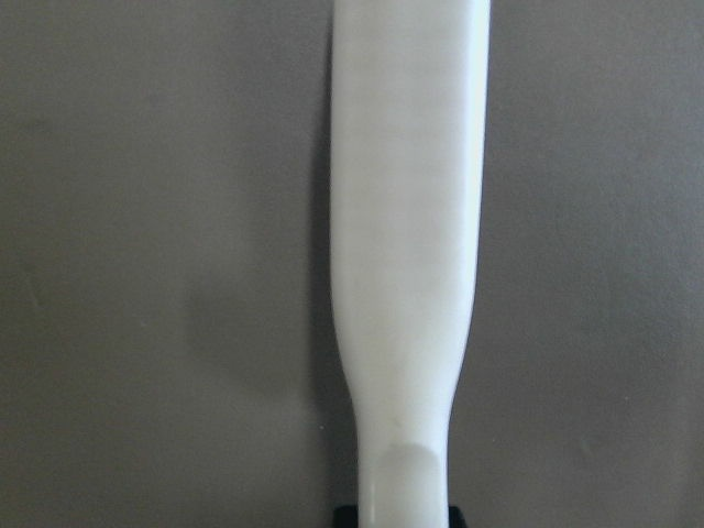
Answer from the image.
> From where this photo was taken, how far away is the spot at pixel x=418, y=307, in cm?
Somewhere near 15.9cm.
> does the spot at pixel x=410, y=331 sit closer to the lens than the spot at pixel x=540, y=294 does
Yes
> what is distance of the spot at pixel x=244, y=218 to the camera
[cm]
It's about 20.8cm away.
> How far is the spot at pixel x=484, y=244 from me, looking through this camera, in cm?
It's roughly 20.8cm from the lens.
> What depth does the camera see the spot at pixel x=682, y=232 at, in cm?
Somewhere near 20.9cm.
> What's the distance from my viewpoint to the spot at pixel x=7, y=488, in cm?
The spot at pixel x=7, y=488 sits about 21.4cm away.
